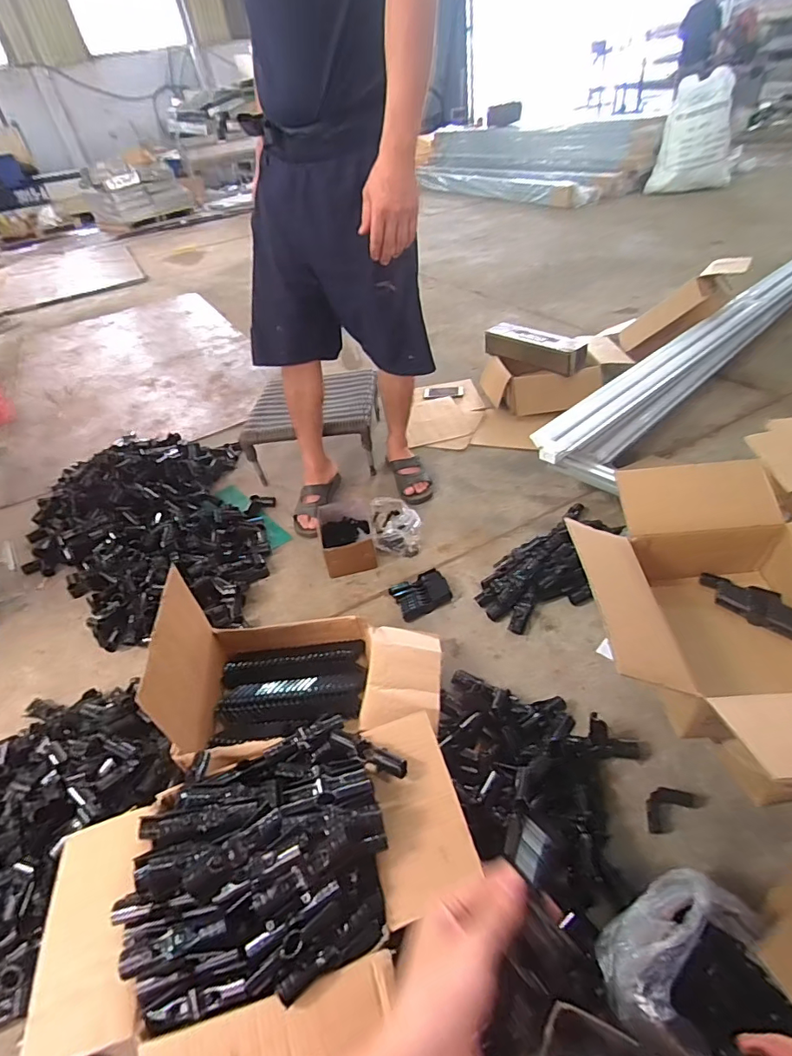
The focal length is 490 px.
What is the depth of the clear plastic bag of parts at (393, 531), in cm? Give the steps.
Edge pixels: (396, 499), (396, 555)
Real size ≈ 15.9 cm
Apparent size = 555 − 499 = 56 px
Depth = focal length × real size / apparent size = 490 × 15.9 / 56 = 139.1 cm
